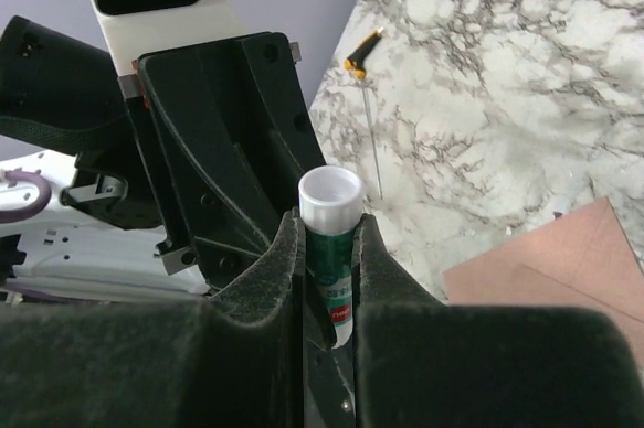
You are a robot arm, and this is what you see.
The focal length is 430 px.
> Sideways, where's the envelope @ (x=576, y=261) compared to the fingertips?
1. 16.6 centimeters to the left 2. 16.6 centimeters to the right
2
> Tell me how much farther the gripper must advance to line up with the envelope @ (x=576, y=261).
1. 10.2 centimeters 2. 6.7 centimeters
2
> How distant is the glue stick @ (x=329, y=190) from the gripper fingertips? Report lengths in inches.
0.8 inches.
